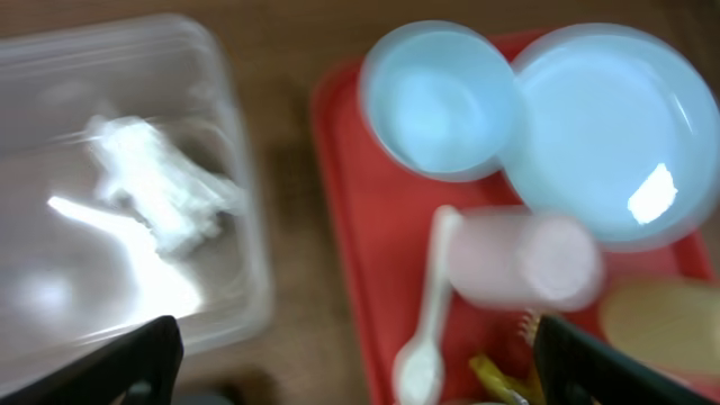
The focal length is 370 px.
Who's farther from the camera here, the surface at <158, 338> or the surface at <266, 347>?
The surface at <266, 347>, it's more distant.
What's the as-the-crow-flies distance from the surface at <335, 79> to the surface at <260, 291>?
That's roughly 20.0 centimeters.
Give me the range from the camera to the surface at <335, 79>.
The depth is 31.7 centimeters.
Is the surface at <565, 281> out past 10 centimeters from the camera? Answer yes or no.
Yes
